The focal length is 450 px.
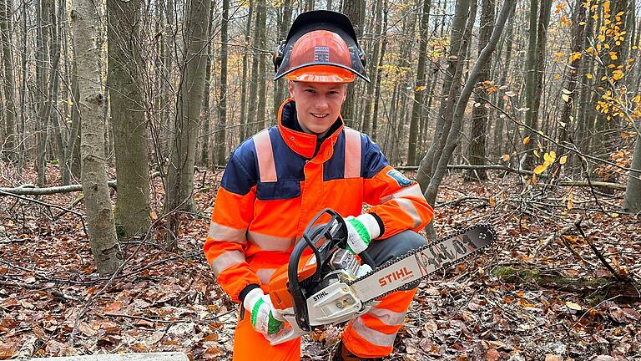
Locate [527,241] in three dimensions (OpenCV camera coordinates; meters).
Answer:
(2.25, 0.67, 4.91)

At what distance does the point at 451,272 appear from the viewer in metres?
4.25

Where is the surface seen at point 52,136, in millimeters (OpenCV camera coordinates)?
(-8354, -1364, 14070)

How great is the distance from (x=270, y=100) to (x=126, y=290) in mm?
31883

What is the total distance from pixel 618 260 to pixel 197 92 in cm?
513

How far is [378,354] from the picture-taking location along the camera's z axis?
2.16m

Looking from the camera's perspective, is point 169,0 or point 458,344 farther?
point 169,0

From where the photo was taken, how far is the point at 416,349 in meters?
2.87

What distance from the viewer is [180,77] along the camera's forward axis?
15.1 feet

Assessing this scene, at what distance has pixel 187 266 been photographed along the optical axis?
443cm

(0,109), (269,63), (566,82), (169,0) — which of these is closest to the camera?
(169,0)

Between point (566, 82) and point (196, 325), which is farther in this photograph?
point (566, 82)

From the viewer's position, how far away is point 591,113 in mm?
10266

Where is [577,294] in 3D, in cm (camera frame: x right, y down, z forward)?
(193, 85, 338)

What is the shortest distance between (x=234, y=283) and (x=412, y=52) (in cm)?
1758

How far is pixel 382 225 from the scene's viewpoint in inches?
84.0

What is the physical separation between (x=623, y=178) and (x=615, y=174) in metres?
3.57

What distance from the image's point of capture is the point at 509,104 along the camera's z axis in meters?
7.43

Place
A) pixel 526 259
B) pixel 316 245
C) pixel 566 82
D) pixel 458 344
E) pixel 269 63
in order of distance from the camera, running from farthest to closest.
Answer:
pixel 269 63 → pixel 566 82 → pixel 526 259 → pixel 458 344 → pixel 316 245

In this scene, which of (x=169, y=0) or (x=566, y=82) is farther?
(x=566, y=82)

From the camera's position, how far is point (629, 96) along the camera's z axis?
332 inches

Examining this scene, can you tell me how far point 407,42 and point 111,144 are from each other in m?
9.55

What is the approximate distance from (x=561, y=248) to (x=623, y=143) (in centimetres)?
437
